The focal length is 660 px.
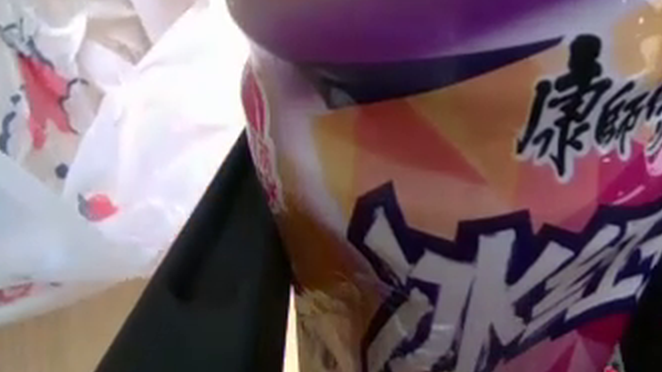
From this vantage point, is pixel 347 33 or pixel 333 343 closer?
pixel 347 33

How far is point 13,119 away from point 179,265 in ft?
0.819

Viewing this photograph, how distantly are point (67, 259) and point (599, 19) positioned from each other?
22.4 cm

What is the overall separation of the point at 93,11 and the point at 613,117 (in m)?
0.371

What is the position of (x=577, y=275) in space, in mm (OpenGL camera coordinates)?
(29, -11, -76)

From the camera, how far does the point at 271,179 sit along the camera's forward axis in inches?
3.31

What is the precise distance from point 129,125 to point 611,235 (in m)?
0.306

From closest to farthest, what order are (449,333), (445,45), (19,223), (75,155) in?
1. (445,45)
2. (449,333)
3. (19,223)
4. (75,155)

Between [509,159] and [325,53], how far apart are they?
0.071 feet

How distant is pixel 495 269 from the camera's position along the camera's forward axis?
0.243ft

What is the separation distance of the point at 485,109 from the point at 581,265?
0.025 m

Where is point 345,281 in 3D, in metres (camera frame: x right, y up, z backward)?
(0.002, -0.012, -0.083)

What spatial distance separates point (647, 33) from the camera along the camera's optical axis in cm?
5.9

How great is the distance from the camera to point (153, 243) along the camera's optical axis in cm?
28.8

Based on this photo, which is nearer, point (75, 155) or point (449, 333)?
point (449, 333)

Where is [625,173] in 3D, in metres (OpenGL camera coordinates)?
(0.032, 0.001, -0.068)

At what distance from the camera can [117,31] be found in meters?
0.389

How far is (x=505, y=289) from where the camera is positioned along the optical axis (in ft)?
0.249

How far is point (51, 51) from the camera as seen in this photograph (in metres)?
0.347

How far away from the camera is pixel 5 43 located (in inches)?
12.25

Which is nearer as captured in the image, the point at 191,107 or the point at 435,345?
the point at 435,345

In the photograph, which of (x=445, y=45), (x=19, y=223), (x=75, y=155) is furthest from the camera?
(x=75, y=155)

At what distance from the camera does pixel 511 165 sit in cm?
6.6
